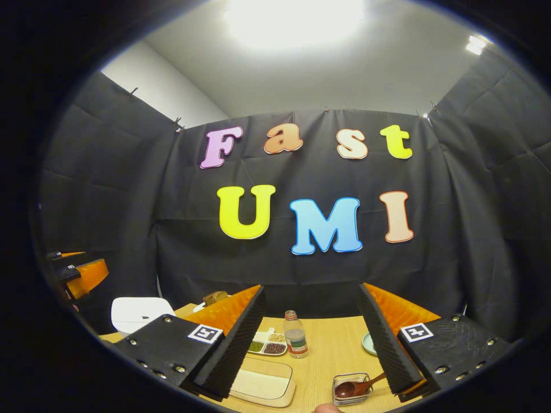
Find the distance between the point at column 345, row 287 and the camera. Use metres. approximately 0.749 metres
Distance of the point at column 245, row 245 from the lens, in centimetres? approximately 94.5 centimetres
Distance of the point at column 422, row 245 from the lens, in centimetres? approximately 67.7 centimetres
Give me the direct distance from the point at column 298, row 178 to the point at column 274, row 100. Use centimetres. approximately 207.2 centimetres
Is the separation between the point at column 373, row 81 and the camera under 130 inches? yes
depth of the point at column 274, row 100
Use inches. approximately 89.4 inches
